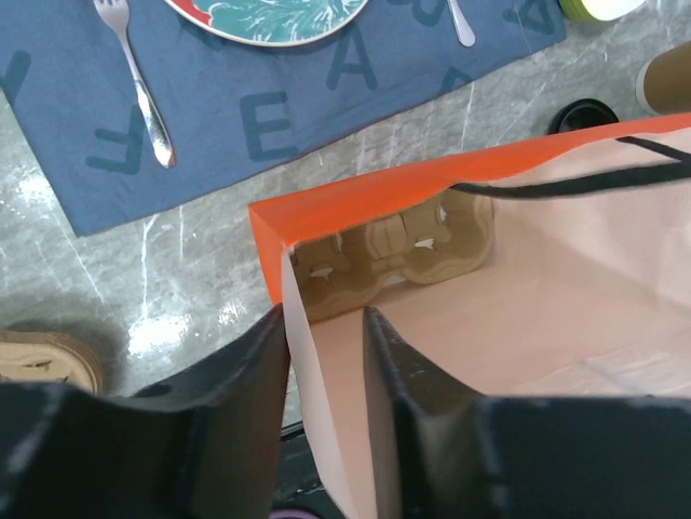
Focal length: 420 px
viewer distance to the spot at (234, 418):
69 millimeters
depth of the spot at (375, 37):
380 millimeters
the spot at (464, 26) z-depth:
403 millimeters
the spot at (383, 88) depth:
390 millimeters
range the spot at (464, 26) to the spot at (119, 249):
377 millimeters
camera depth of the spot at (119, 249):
353 millimeters
